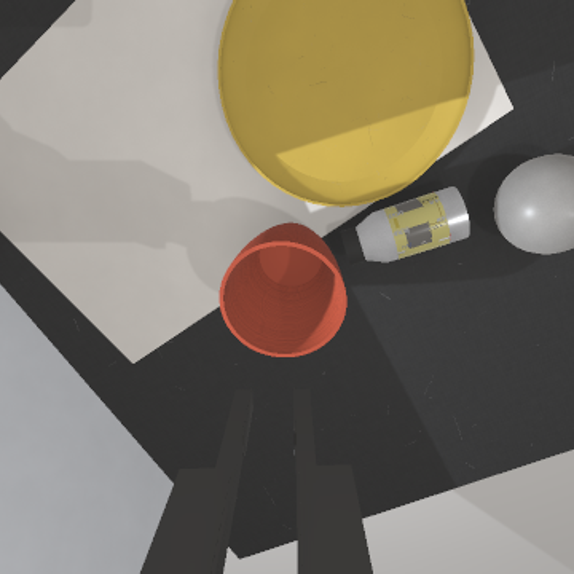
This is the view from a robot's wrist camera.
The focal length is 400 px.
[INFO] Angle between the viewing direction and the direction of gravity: 23 degrees
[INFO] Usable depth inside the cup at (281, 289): 9.7 cm
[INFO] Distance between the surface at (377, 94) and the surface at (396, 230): 10.5 cm
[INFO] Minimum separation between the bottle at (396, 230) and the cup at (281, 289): 1.1 cm
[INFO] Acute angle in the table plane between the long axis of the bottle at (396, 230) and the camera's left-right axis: 20 degrees
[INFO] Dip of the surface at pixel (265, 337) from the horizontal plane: 87 degrees
